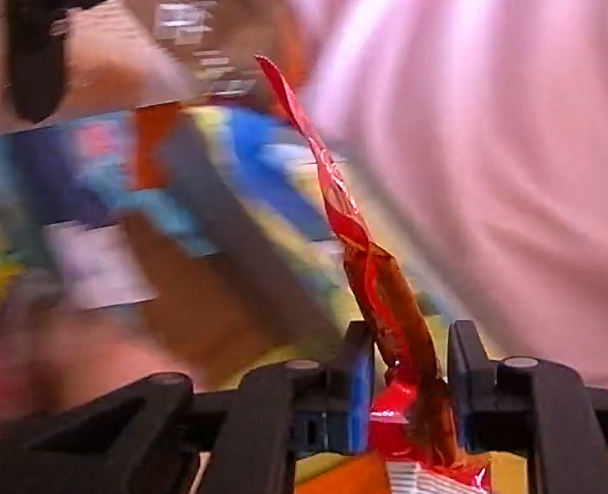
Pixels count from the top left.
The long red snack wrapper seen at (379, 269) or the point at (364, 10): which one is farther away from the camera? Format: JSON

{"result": "point at (364, 10)"}

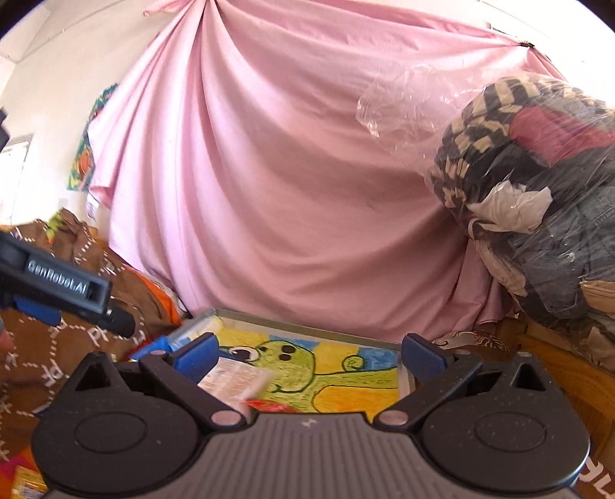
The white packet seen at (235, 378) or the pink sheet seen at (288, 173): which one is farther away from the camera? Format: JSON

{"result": "pink sheet"}

